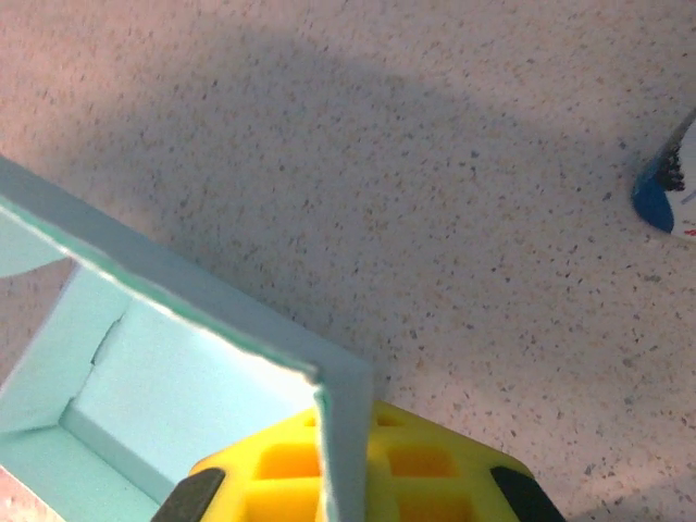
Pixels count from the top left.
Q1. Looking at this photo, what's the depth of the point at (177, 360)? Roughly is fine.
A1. Around 0.22m

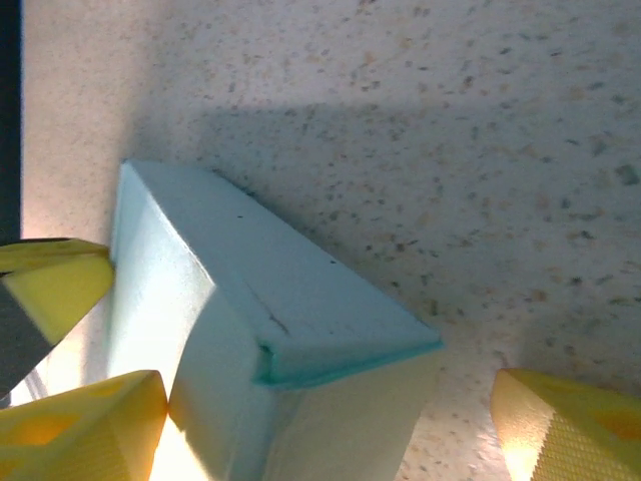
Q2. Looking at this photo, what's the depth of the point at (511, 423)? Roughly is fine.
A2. Around 0.08m

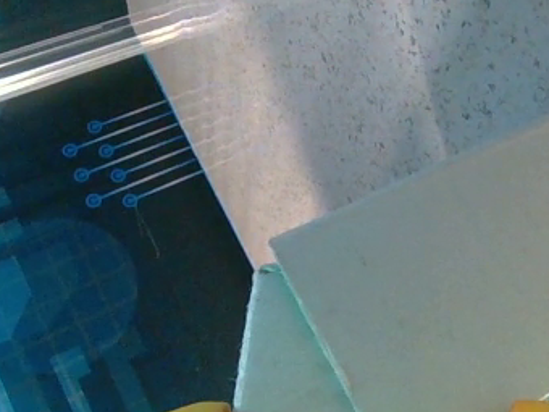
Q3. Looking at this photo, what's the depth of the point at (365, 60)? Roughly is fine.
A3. Around 0.27m

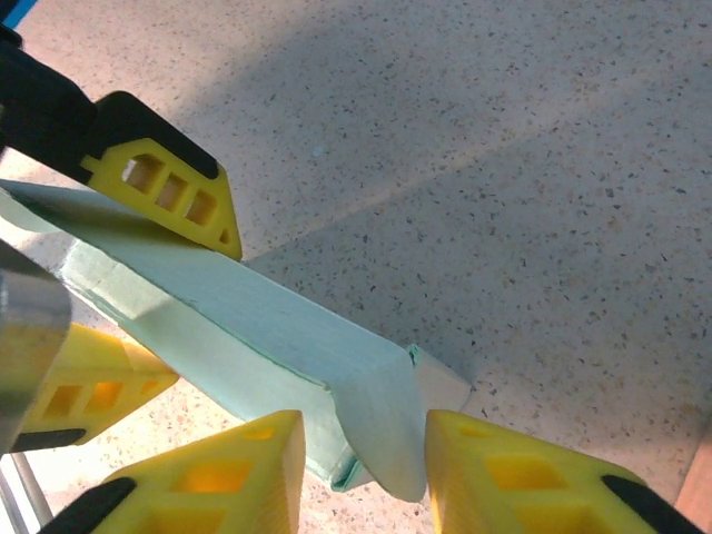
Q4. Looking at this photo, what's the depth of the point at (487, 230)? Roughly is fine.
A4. Around 0.22m

